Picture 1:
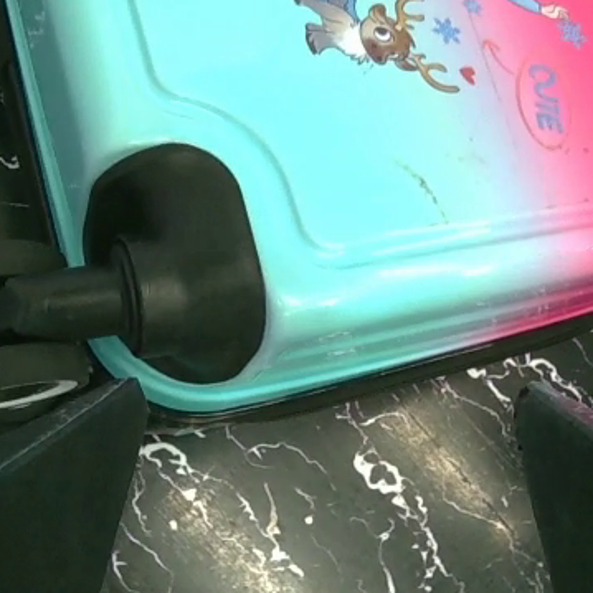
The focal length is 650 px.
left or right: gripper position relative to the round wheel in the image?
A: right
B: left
A
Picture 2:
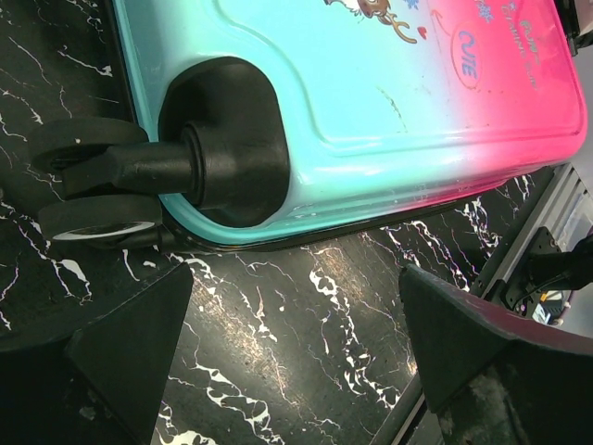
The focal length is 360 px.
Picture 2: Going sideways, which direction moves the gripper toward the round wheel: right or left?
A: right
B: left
B
